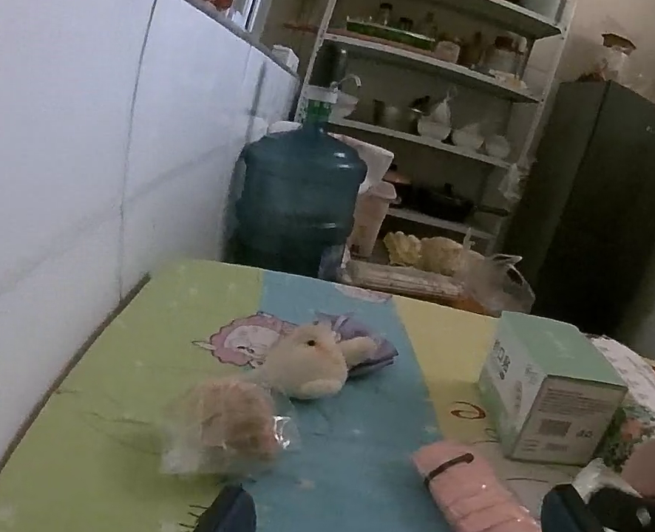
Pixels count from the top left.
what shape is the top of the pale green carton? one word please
rectangular
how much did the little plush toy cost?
i can't tell its price from the photo.
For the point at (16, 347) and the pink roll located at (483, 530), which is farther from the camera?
the point at (16, 347)
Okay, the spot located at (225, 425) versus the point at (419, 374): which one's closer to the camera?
the spot located at (225, 425)
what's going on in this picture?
a table with a colorful cover holds a small plush toy, a plastic-wrapped item, a pink bundle and a box, with a big water jug and kitchen shelves behind it.
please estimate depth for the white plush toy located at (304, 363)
26.2 centimeters
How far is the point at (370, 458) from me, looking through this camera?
23.1 centimeters
